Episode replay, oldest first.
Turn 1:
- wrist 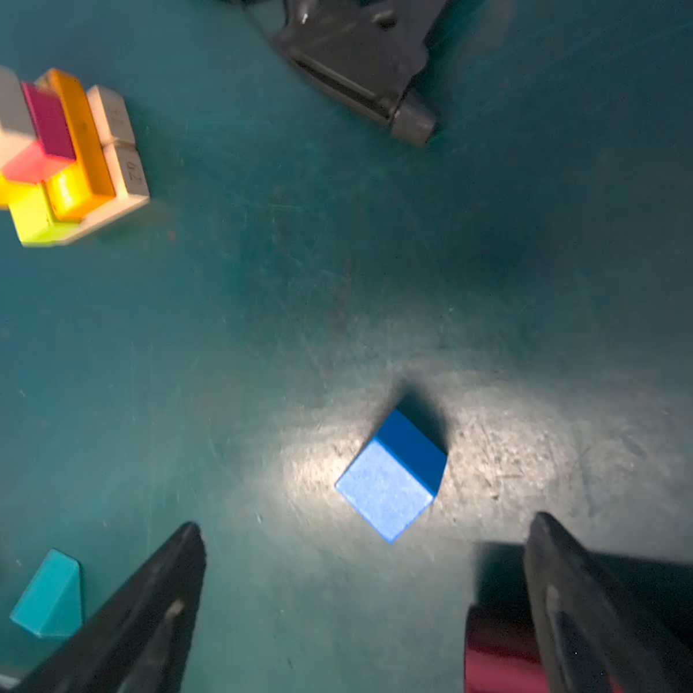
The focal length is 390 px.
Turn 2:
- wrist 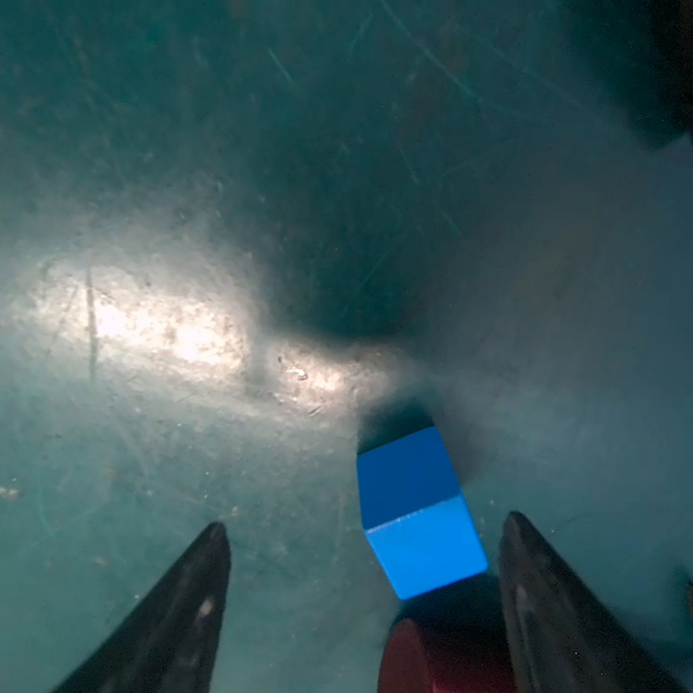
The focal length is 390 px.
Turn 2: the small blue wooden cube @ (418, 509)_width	2.9 centimetres
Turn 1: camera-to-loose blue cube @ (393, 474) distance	14.4 centimetres
